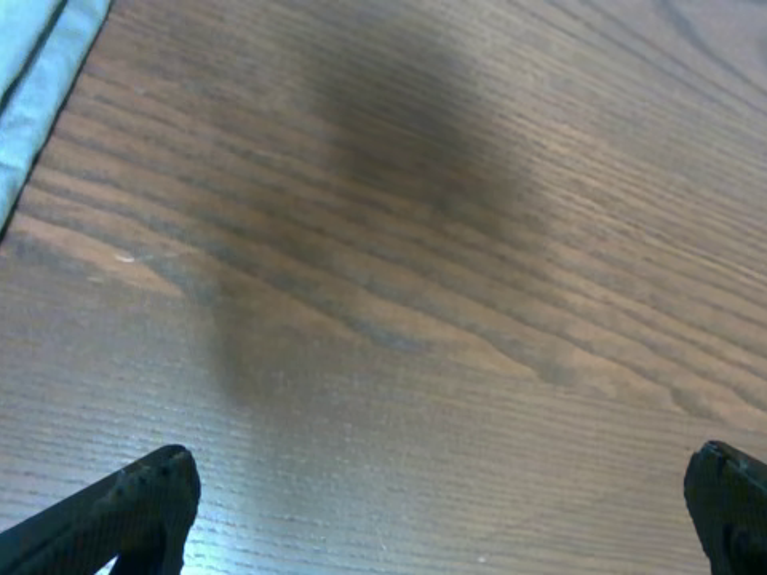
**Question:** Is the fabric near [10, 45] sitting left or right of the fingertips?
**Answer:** It's left for the fabric near [10, 45].

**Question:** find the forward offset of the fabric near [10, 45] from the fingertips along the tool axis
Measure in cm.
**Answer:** About 13.8 cm.

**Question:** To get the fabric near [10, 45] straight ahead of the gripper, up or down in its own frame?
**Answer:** Move the gripper up.

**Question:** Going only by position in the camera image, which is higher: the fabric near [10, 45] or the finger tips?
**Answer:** The fabric near [10, 45] is higher in the camera image.

